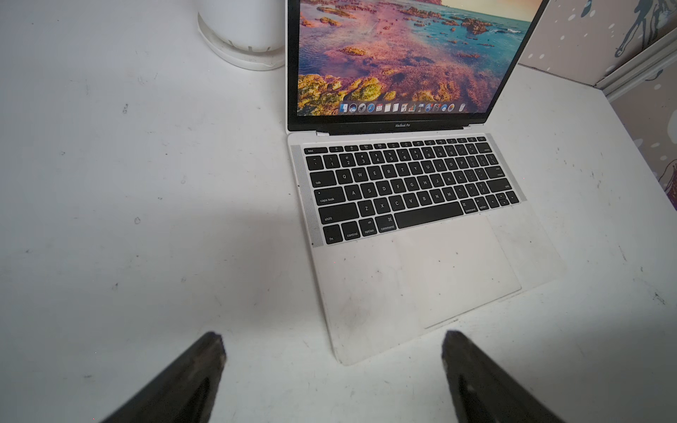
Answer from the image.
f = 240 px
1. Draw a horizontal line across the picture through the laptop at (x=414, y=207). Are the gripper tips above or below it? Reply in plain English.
The gripper tips appear below the laptop at (x=414, y=207) in the picture.
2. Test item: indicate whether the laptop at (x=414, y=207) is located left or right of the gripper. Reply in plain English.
Relative to my fingers, the laptop at (x=414, y=207) is on my right.
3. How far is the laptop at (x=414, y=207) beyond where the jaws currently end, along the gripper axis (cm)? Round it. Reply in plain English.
Measured along the approach axis, the fingertips are short of the laptop at (x=414, y=207) by 18 cm.
